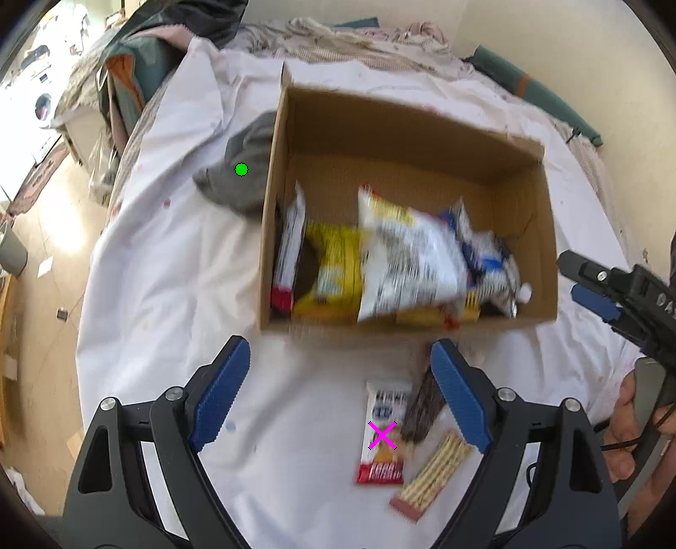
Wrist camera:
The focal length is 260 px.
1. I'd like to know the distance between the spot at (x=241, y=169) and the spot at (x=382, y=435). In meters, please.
0.318
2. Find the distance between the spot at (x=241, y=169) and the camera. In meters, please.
0.281
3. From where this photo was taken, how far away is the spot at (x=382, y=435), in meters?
0.184
